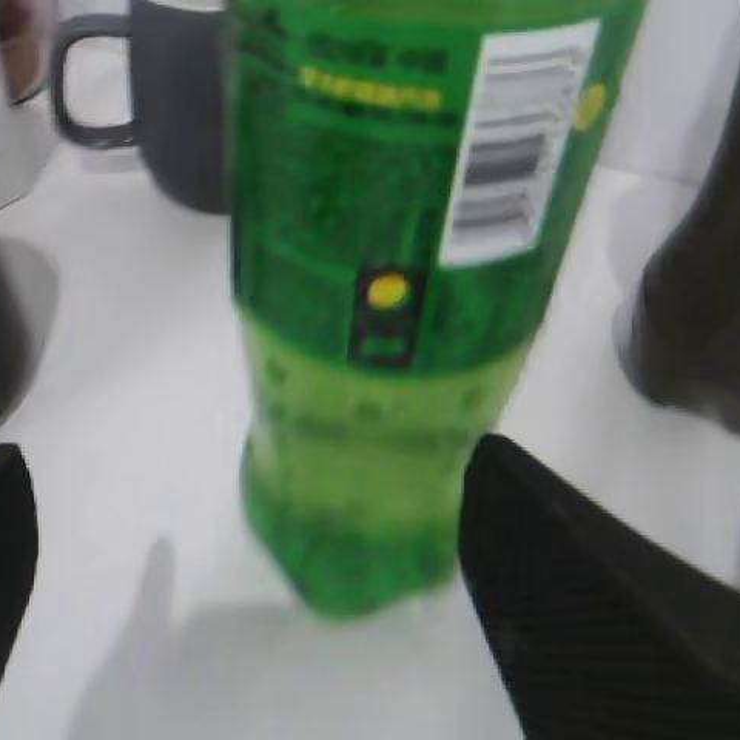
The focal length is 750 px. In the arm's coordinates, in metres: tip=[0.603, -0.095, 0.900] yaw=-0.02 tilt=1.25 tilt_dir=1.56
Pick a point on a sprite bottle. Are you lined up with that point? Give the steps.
Sprite bottle: at (409, 276)
Going straight down, the gripper lands at: (258, 680)
Error right in the picture ≈ 0.025 m
Error up in the picture ≈ 0.014 m
Picture right, in the arm's axes = (cos(yaw), sin(yaw)) = (cos(-0.02), sin(-0.02)) = (1.000, -0.020)
Picture up, in the arm's axes = (-sin(yaw), cos(yaw)) = (0.020, 1.000)
Move = error right × picture right + error up × picture up = 0.025 × (1.000, -0.020) + 0.014 × (0.020, 1.000) = (0.025, 0.013) m
Target = tip + move = (0.603, -0.095) + (0.025, 0.013) = (0.628, -0.082) m
Distance to move = √(0.025² + 0.013²) = 0.028 m
Lined up (within 0.02 m)? 0.028 ≥ 0.02, so no
